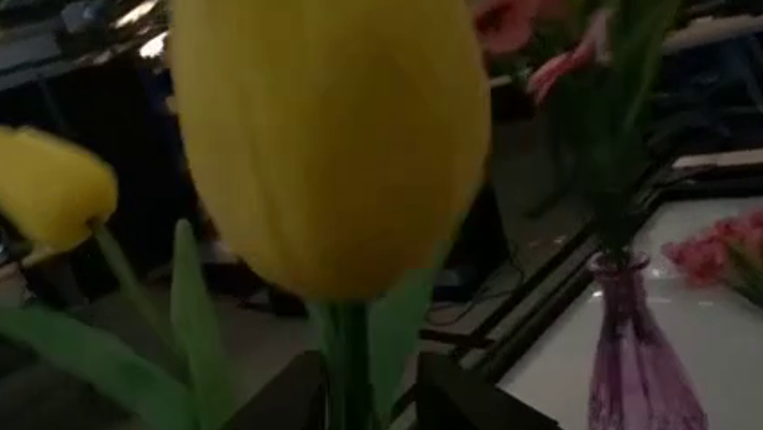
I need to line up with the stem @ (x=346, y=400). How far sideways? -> Left: 6mm.
